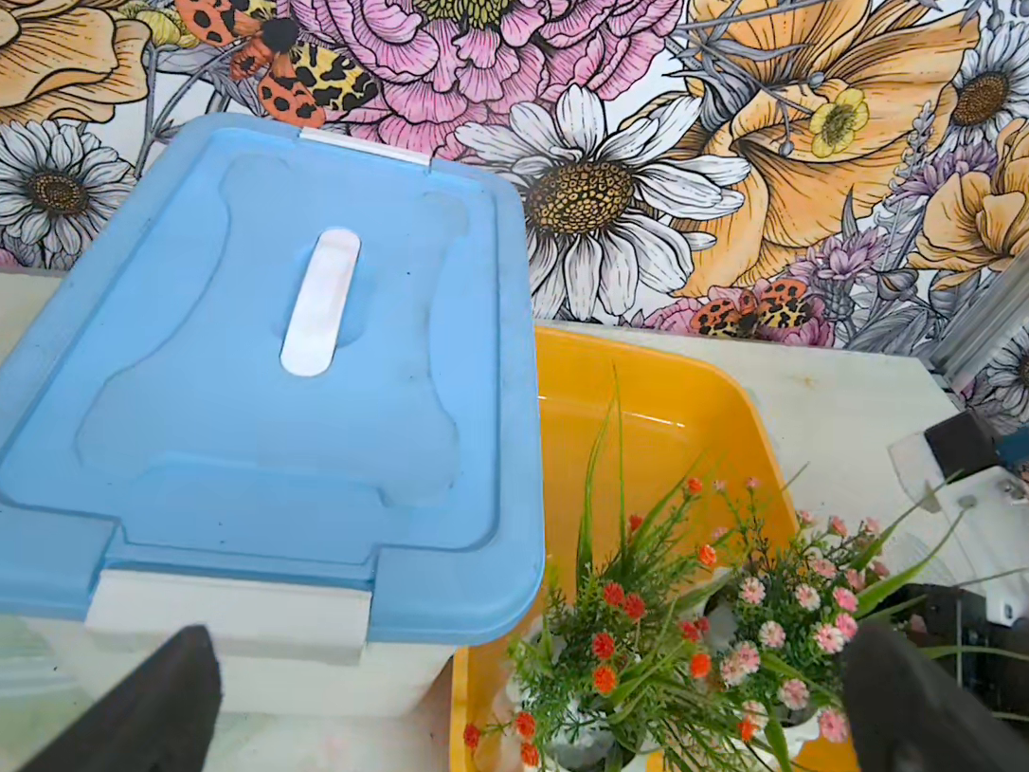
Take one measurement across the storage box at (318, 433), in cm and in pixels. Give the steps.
Real size: about 23.5 cm
Edges: (0, 369), (541, 479)
Size in the image = sqrt((541 - 0)^2 + (479 - 369)^2) = 552 px
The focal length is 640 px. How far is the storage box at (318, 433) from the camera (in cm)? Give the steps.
Distance from the camera = focal length * real size / size in the image = 640 * 23.5 / 552 = 27.2 cm
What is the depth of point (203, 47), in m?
0.482
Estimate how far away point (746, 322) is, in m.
0.767
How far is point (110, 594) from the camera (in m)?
0.221
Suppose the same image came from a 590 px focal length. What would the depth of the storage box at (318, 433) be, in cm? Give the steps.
Distance from the camera = focal length * real size / size in the image = 590 * 23.5 / 552 = 25.1 cm
